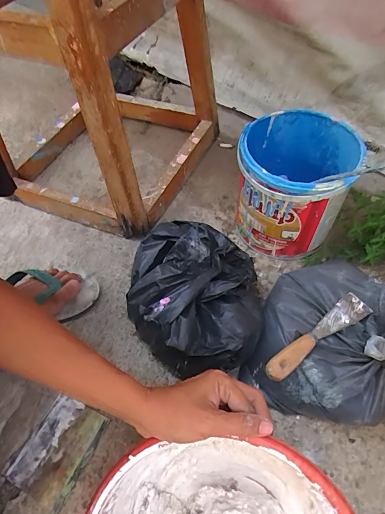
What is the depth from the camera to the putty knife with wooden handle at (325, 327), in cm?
45.3
